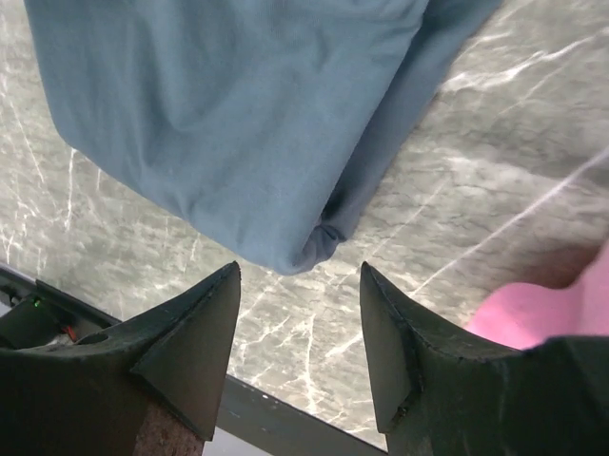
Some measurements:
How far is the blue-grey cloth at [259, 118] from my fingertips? It's 0.095 m.
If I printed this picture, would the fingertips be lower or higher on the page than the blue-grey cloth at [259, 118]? In the picture, the fingertips appear lower than the blue-grey cloth at [259, 118].
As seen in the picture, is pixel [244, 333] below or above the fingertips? In the picture, pixel [244, 333] is below the fingertips.
